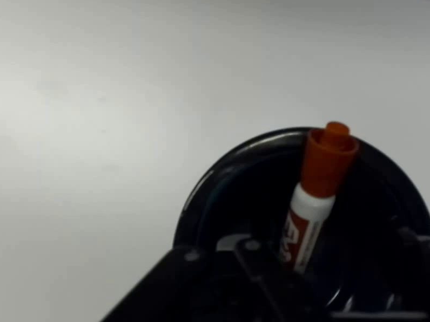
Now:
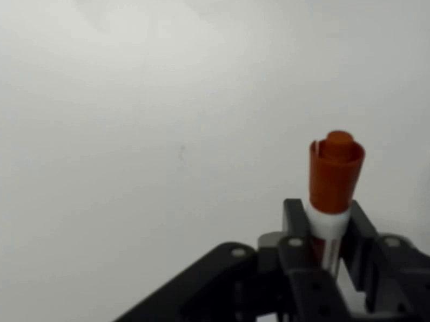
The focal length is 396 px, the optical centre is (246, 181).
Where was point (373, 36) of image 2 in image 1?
[150, 167]
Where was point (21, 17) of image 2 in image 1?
out of view
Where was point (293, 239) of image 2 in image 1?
on the gripper
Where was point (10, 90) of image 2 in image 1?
out of view
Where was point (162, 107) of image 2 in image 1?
out of view
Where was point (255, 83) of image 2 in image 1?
[33, 211]
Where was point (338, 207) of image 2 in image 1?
on the gripper
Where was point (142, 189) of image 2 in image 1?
out of view
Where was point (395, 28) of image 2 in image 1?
[170, 160]
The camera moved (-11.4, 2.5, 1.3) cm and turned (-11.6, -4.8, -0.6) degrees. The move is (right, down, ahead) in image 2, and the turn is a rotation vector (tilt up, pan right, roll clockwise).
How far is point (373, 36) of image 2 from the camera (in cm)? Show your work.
Same point in image 1: (150, 167)
Lens distortion: small
Corrected for the turn = (150, 167) rotated by (11.6, 4.8, 0.6) degrees = (183, 85)
Disparity in x = 183 − 373 = -190 px
Pixels from centre = 183 − 246 = -63 px
Depth = (focal length × move right − pixels from centre × move ahead) / disparity = (396 × (-11.4) − (-63) × 1.3) / (-190) = (-4514.4 − (-81.9)) / (-190) = -4432.5 / (-190) = 23.3 cm
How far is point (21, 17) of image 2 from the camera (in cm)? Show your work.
Same point in image 1: out of view, so can't triangulate
Depth by eye ≈ 23.9 cm
